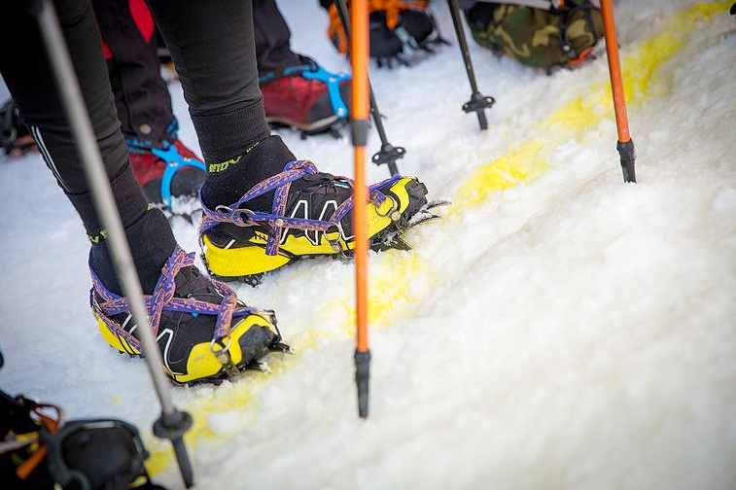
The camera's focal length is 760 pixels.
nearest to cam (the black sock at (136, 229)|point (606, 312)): Point (606, 312).
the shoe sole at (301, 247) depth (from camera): 97.6 centimetres.
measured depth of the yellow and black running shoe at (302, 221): 94.1 centimetres.
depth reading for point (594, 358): 69.6 centimetres.
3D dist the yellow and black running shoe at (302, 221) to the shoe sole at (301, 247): 4.8 centimetres.
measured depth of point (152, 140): 123.7 centimetres.
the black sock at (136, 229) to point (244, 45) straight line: 25.6 centimetres.
